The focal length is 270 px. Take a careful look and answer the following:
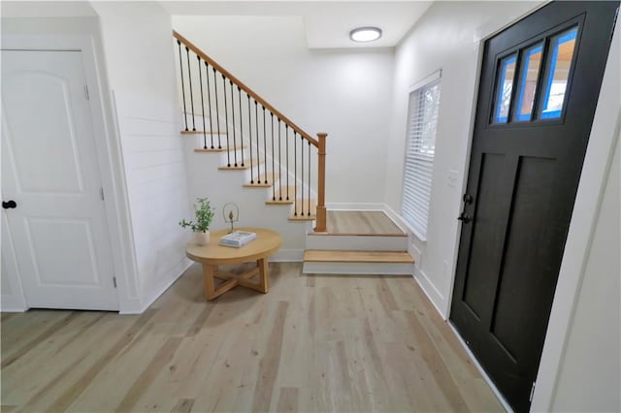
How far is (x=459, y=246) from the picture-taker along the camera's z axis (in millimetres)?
2135

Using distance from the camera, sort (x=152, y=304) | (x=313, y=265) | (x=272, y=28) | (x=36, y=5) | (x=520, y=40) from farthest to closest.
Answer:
(x=272, y=28) > (x=313, y=265) > (x=152, y=304) > (x=36, y=5) > (x=520, y=40)

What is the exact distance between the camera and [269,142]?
172 inches

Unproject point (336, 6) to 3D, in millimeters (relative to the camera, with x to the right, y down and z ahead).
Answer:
(250, -1948, 2633)

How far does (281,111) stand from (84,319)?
347cm

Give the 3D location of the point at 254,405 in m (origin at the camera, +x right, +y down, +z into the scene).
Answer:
(-0.32, 1.14, 1.54)

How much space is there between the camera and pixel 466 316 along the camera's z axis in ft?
6.66

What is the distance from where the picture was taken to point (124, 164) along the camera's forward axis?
7.06ft

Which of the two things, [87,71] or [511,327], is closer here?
[511,327]

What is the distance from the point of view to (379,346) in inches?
78.6

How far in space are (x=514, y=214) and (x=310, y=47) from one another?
364cm

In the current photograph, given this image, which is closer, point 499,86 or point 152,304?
point 499,86

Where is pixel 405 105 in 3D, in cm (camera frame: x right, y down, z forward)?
(128, -137, 365)

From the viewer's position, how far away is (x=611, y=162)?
38.9 inches

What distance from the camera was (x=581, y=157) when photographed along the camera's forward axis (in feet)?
3.72

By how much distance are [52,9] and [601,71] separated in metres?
3.09

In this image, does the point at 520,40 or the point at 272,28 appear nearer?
the point at 520,40

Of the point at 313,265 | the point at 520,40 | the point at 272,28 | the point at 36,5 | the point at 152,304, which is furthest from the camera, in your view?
the point at 272,28

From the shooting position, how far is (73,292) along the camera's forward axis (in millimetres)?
2359

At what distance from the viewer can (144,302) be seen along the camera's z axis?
241 cm

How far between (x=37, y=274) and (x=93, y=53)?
191cm

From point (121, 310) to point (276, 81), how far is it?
11.6ft

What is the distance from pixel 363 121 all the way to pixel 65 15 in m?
3.53
